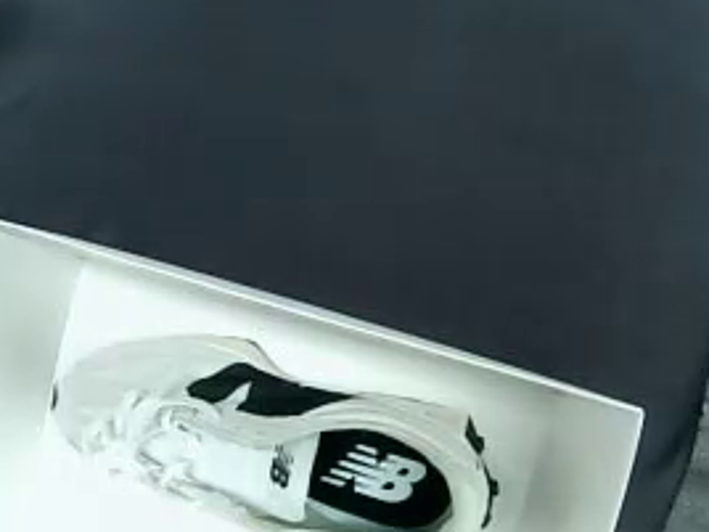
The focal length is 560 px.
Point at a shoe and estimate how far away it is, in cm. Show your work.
Position in the image: (194, 416)
Edges: (248, 522), (295, 381)
Apparent size = √((295 − 248)² + (522 − 381)²) = 149 px
Actual size ≈ 8.3 cm
Distance from the camera = focal length × actual size / apparent size = 560 × 8.3 / 149 = 31.2 cm
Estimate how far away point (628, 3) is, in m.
0.394
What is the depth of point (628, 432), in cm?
24.0
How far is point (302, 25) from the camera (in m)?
0.389
